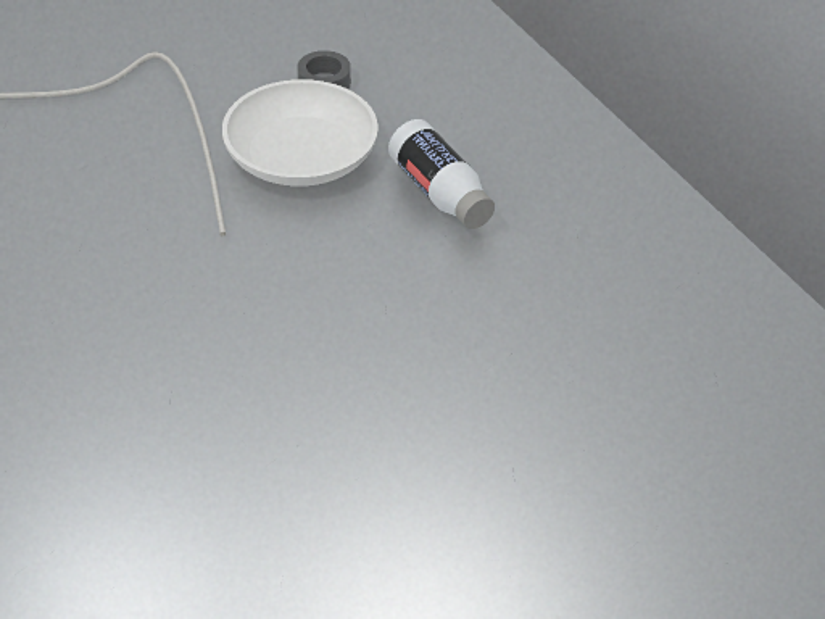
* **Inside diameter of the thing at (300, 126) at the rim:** 12 cm
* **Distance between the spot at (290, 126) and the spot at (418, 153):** 14 cm
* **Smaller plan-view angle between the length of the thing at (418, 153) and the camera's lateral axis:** 58°
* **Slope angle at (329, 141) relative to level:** 0°
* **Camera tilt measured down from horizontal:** 46°
